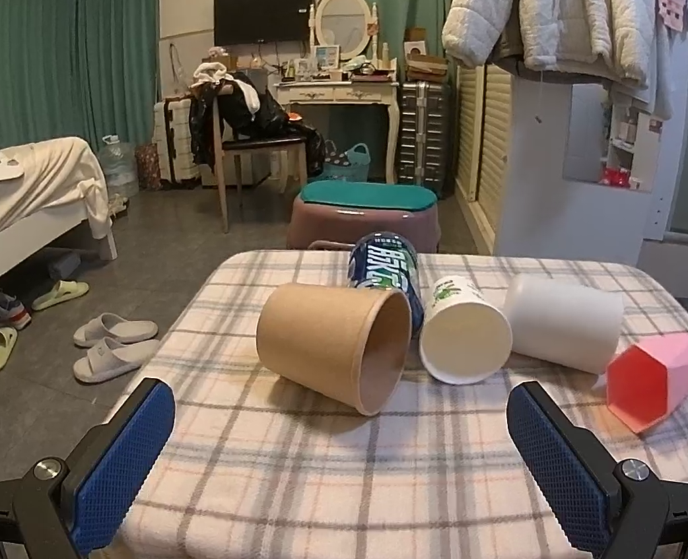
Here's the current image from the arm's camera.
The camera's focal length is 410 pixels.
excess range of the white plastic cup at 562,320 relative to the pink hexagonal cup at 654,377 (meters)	0.07
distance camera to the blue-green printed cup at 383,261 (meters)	0.35
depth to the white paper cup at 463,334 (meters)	0.29
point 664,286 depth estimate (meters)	1.34
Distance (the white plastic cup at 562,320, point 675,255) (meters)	1.55
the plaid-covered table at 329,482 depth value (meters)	0.23
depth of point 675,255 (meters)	1.27
